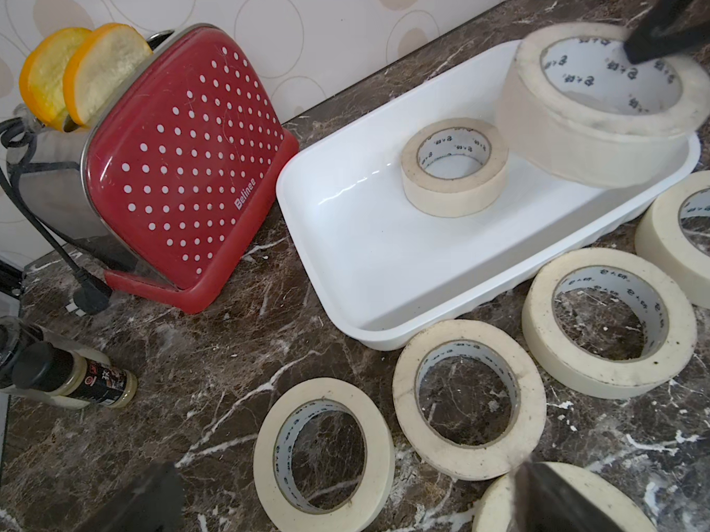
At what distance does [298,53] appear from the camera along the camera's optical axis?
0.557 m

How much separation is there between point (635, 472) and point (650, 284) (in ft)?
0.447

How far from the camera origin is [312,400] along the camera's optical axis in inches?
11.93

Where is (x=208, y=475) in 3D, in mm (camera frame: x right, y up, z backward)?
(-139, -188, -324)

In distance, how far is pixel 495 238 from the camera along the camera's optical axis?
38.0 centimetres

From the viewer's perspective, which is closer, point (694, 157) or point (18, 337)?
point (694, 157)

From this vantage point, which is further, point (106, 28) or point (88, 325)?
point (88, 325)

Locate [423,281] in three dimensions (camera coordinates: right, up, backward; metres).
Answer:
(0.072, -0.016, -0.373)

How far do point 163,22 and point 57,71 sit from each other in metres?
0.199

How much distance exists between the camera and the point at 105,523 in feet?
0.224

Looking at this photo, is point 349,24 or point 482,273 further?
point 349,24

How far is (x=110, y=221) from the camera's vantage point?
30.3 centimetres

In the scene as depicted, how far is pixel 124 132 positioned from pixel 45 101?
3.44 inches

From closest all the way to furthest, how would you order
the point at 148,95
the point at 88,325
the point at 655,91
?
1. the point at 655,91
2. the point at 148,95
3. the point at 88,325

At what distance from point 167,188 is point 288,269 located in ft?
0.501

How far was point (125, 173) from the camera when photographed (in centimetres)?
29.9

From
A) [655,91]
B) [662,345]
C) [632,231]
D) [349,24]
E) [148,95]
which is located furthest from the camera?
[349,24]

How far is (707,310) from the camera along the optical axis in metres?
0.305

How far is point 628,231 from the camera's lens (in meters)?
0.354

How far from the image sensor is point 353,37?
0.577 m

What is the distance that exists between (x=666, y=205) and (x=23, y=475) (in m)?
0.695

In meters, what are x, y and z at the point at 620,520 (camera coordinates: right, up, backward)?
(0.169, -0.152, -0.221)

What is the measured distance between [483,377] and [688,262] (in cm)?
18.5
